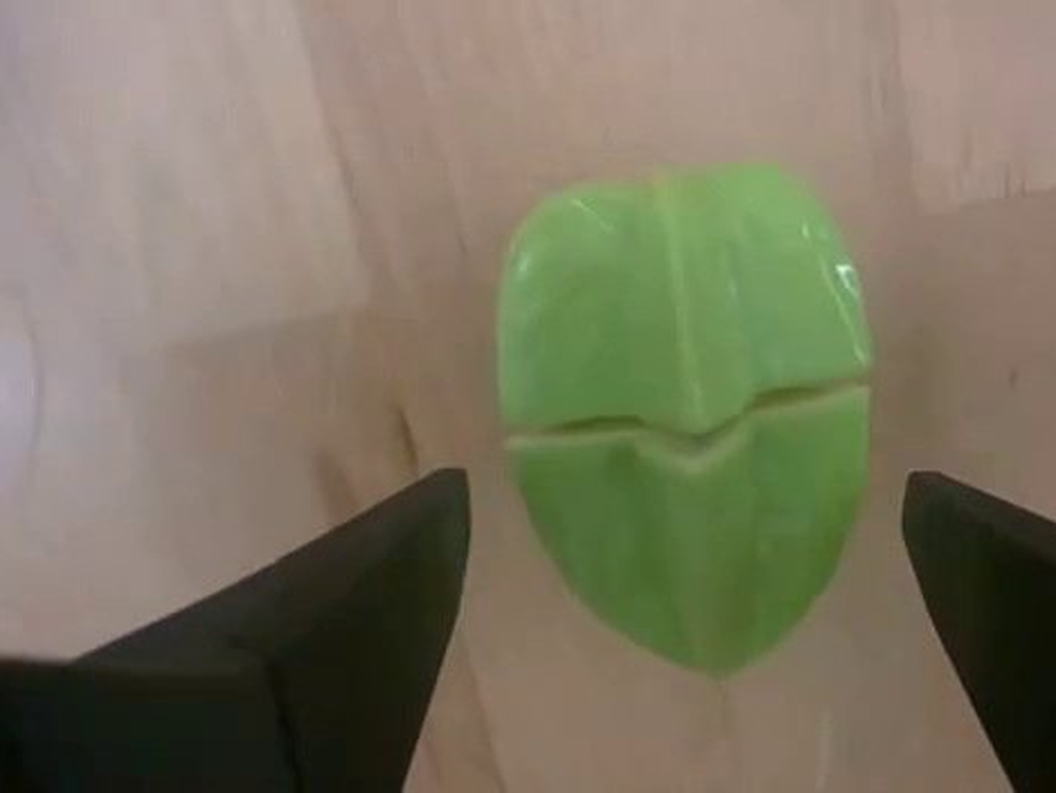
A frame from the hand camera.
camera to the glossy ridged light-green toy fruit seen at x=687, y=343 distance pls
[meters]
0.092 meters
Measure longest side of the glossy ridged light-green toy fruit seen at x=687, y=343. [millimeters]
69 millimeters
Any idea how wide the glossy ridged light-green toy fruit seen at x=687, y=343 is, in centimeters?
4.9 centimeters
